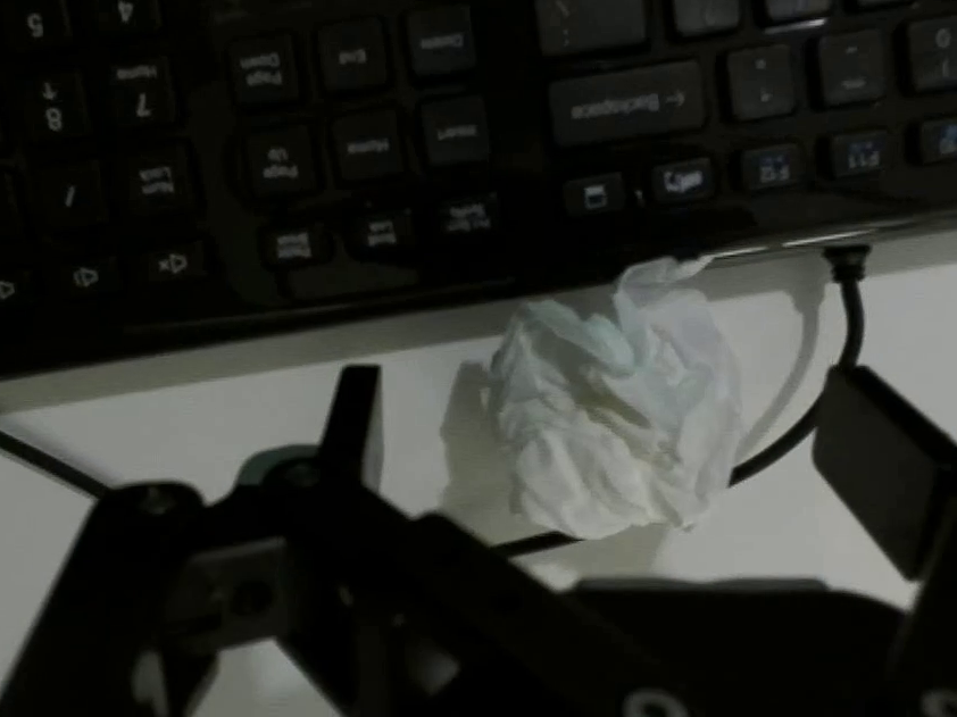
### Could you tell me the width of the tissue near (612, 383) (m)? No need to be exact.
0.05 meters

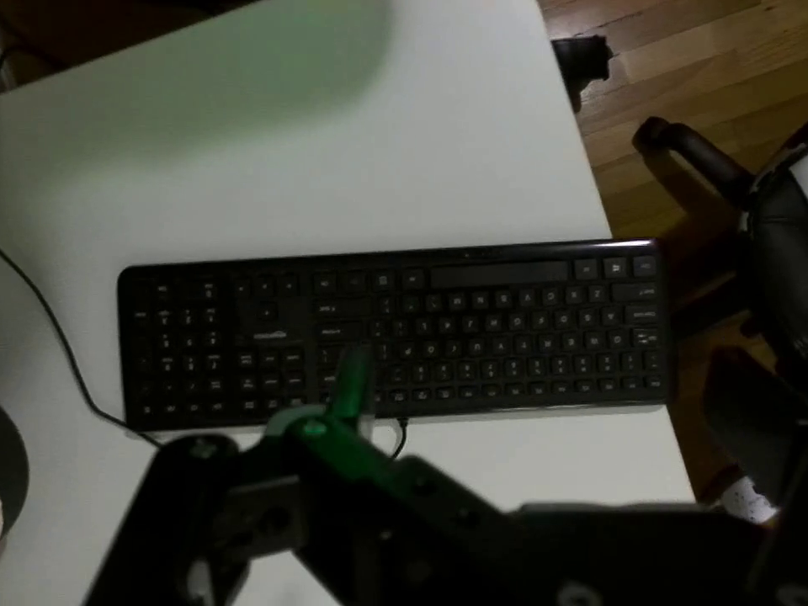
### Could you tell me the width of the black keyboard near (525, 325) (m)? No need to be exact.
0.13 meters

